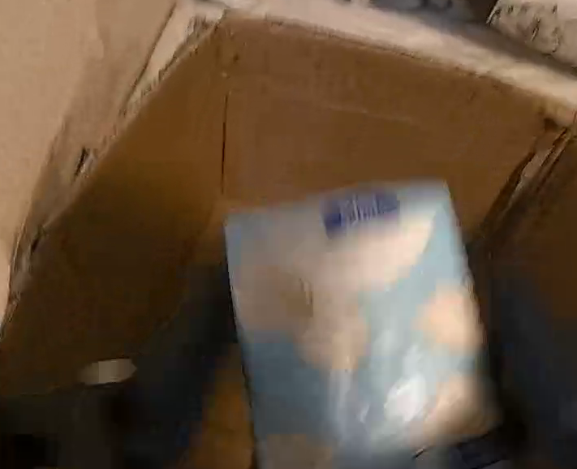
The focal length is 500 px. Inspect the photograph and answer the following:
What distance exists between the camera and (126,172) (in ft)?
0.65

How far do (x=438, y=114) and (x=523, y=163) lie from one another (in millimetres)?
61

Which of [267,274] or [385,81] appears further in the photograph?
[385,81]

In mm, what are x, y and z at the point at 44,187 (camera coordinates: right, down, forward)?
(-158, -24, 294)

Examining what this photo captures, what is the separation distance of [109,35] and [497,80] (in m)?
0.30

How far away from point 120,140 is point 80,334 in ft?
0.26

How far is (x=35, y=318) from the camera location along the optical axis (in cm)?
15.0

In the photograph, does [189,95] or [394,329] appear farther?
[189,95]

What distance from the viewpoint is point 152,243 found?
0.25m

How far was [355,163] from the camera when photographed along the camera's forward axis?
0.30 metres

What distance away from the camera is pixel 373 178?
0.30 meters

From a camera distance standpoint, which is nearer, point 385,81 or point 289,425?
point 289,425

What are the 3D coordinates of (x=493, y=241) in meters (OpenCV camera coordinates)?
(0.139, 0.008, 0.322)

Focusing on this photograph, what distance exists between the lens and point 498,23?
18.45 inches

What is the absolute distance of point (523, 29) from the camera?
46.0cm

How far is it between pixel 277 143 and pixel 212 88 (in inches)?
2.34

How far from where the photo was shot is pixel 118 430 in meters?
0.08

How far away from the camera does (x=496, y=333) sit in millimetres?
97

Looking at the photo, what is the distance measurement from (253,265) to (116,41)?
345 millimetres

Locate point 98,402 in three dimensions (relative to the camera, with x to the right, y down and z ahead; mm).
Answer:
(-33, 30, 80)

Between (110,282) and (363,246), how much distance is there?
0.14 meters

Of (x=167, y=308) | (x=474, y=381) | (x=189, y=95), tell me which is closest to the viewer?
(x=474, y=381)

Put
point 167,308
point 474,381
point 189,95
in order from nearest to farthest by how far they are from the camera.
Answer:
point 474,381
point 189,95
point 167,308
